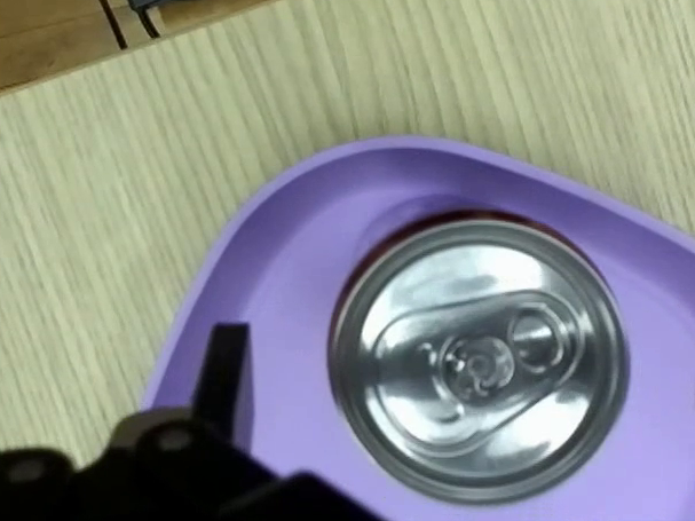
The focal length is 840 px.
- Give me the depth of the surface at [418, 93]. Report lengths in inches. Just the number.
= 10.1
- depth of the surface at [673, 488]
Report lengths in inches. Just the number.
= 10.5
- what's the real distance the surface at [418, 93] to the surface at [451, 7]
Report lengths in inches. Just the number.
= 1.1
